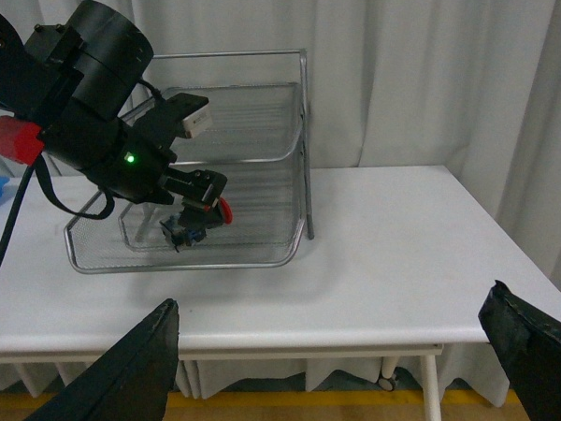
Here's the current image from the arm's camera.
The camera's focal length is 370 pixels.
**What's the z-distance of the surface at (192, 287) from the camera?**
Close to 49.3 cm.

**what is distance of the surface at (384, 227) to the camera**
The surface at (384, 227) sits about 60.1 cm away.

**Camera distance of the surface at (72, 138)?**
Roughly 27.5 cm.

**I want the depth gap: how far behind the surface at (147, 4) is the surface at (307, 367)?**
The surface at (307, 367) is farther by 23.8 cm.

**Taking the surface at (223, 290) as the closer one, how much farther is the surface at (186, 48)?**
Around 19.4 cm deeper.

